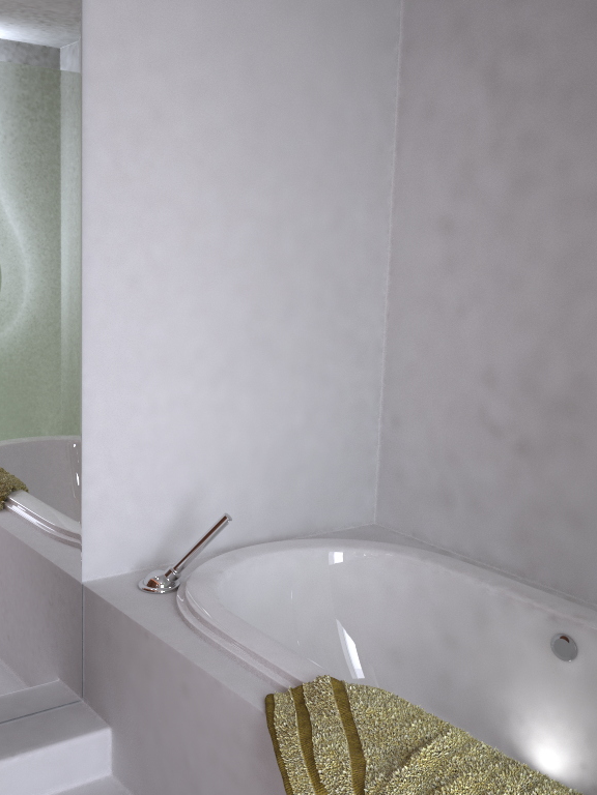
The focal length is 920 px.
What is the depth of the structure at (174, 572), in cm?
239.1
